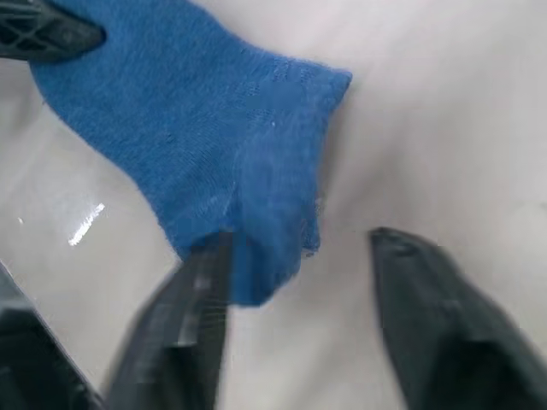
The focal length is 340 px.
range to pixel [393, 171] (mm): 125
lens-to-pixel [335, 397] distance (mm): 112
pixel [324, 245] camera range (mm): 119
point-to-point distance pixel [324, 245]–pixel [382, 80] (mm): 71
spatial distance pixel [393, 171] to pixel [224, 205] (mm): 65
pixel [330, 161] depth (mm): 131
